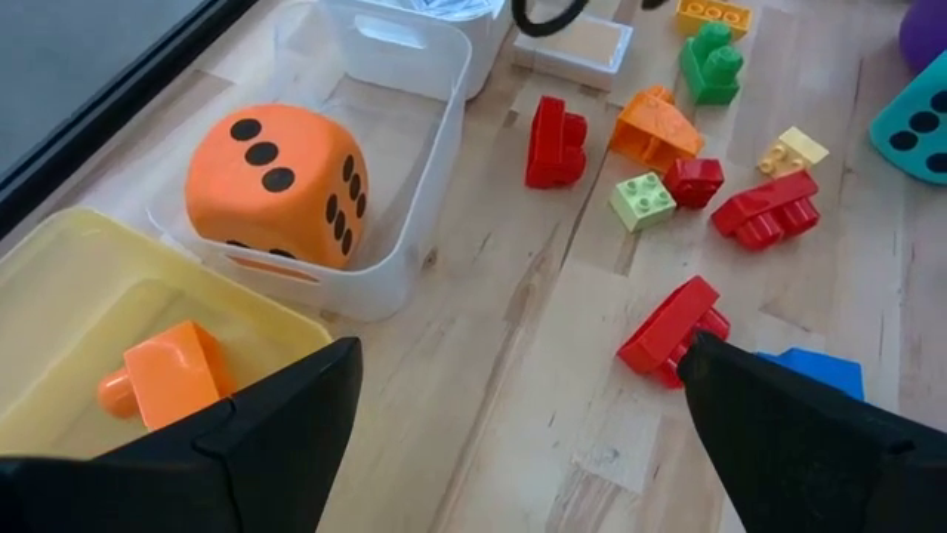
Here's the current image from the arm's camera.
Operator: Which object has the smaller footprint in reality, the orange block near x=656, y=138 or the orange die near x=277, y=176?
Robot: the orange block
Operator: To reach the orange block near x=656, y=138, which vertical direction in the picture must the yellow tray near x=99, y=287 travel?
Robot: up
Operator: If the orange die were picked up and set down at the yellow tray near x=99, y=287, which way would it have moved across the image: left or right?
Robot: left
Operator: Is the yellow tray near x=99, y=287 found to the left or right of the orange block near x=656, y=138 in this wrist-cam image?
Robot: left
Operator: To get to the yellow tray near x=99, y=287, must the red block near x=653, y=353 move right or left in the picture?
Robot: left
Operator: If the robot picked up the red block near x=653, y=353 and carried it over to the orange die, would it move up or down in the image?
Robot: up
